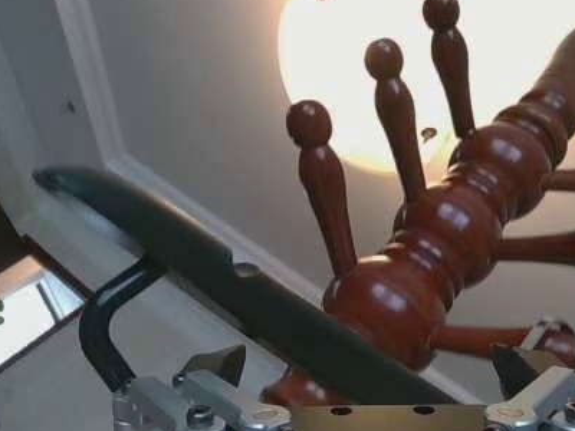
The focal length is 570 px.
farther from camera (the dark red wooden post at column 453, row 249 vs the point at column 144, row 48): The point at column 144, row 48
camera depth of the point at column 381, row 196: 2.15 m
farther of the point at column 160, row 69 and the point at column 58, row 401: The point at column 58, row 401
extra depth of the point at column 135, row 49 over the point at column 401, row 242: 2.50 m
d(the dark red wooden post at column 453, row 249, the point at column 164, row 99): 2.78 m
distance from the point at column 144, row 48 to the point at column 58, row 401: 2.34 m
true distance the point at column 135, row 49 to the point at column 381, row 196: 1.53 m
